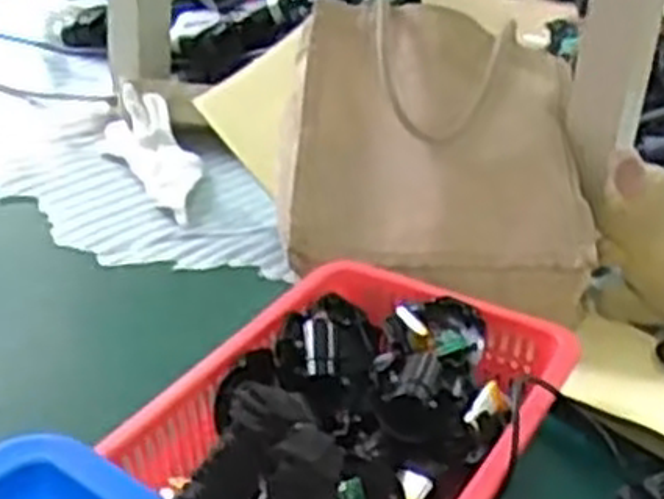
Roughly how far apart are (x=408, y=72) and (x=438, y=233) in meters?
0.115

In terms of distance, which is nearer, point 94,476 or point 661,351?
point 94,476

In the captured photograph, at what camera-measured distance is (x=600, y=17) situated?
2.299 feet

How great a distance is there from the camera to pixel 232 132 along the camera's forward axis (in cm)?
80.8

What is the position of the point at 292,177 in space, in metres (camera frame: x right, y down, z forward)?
(-0.026, -0.048, 0.715)

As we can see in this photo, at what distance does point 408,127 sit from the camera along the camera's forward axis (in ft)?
2.293

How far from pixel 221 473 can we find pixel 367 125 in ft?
1.187

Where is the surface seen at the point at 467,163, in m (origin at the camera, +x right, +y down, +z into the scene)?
(0.089, -0.056, 0.691)

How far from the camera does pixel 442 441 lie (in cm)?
53.6

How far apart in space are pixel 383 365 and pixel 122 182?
0.363 m

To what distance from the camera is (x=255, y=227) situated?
0.828 meters

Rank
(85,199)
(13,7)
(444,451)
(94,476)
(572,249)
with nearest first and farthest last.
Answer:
(94,476)
(444,451)
(572,249)
(85,199)
(13,7)

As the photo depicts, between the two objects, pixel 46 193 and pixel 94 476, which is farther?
pixel 46 193

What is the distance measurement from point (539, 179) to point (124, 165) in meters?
0.375

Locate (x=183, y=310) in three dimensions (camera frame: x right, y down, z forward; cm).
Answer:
(-10.4, 4.3, 76.2)

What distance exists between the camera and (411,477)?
0.523m

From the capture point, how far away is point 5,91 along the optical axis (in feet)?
3.263

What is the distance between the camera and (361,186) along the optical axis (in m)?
0.703

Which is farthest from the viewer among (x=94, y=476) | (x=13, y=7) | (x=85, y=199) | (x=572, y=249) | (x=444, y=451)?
(x=13, y=7)

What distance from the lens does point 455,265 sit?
0.686 meters

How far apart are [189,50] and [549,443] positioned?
24.19 inches

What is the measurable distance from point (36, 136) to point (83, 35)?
0.214m

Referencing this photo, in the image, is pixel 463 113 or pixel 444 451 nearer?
pixel 444 451
